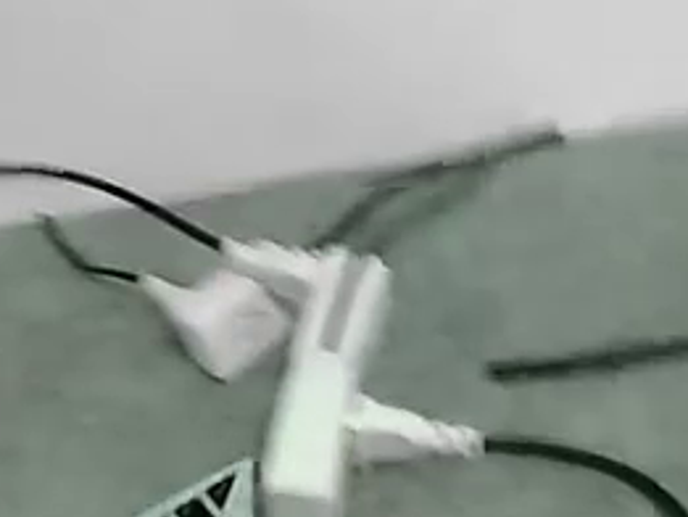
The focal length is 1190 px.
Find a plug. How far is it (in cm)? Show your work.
Pixel: (225, 320)
Endpoints: (178, 335), (250, 283)
Size in pixels = √((250 - 178)² + (335 - 283)²) = 89 px
Physical size ≈ 3.3 cm
Distance = focal length × physical size / size in pixels = 1190 × 3.3 / 89 = 44.1 cm
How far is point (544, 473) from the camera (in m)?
0.35
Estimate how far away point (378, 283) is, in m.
0.40
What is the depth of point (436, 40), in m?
0.47
